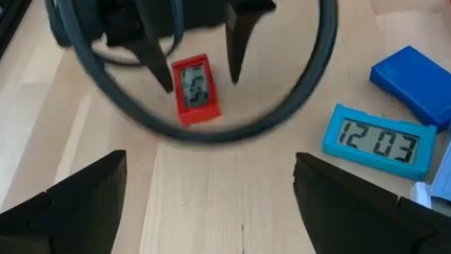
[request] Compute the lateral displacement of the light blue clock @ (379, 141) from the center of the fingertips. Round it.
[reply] right 0.12 m
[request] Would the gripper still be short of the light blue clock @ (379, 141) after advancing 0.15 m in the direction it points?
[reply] no
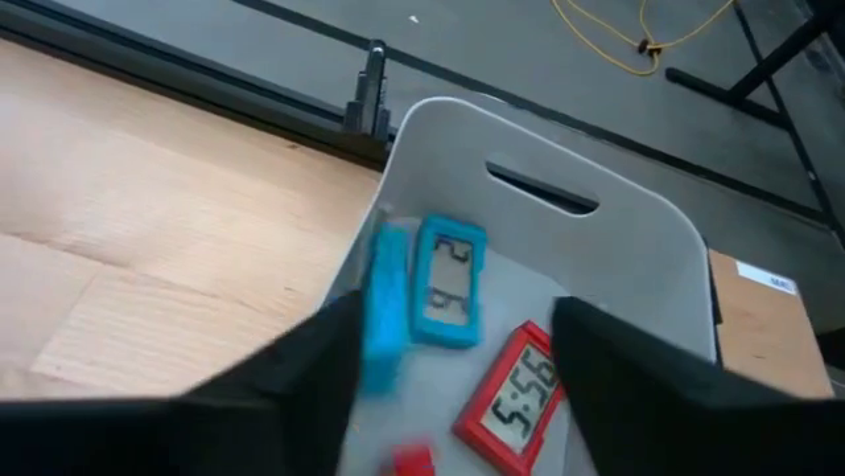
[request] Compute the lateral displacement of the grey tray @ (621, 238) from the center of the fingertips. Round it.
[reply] right 0.08 m
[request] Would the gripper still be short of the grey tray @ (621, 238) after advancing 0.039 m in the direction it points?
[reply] yes
